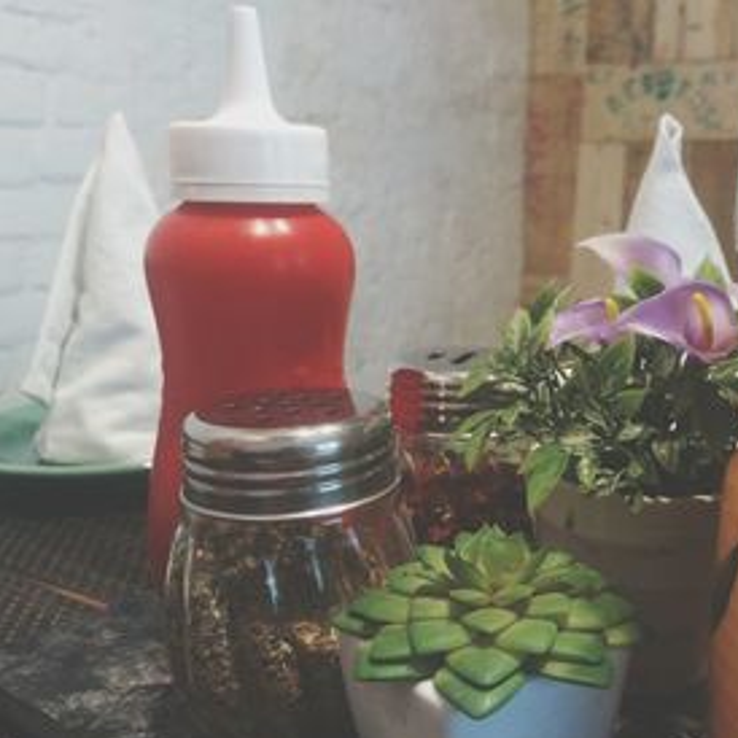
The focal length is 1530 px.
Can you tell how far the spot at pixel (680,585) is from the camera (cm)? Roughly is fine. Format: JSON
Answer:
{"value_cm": 47}
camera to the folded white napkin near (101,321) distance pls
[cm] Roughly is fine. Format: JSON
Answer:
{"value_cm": 76}
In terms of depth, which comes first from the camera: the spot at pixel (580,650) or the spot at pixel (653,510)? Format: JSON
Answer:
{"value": "spot at pixel (580,650)"}
